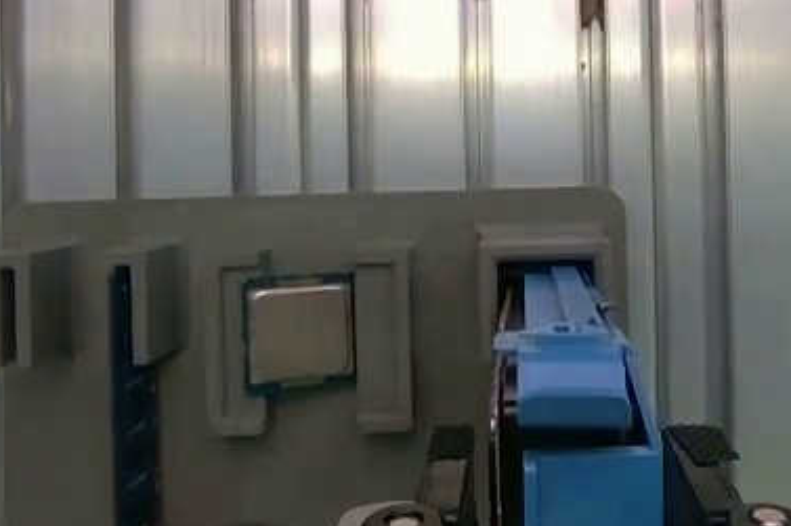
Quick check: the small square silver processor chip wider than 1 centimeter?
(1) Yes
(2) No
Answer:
(1) Yes
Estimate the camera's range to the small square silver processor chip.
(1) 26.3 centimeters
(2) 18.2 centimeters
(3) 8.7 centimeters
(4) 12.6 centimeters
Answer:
(1) 26.3 centimeters
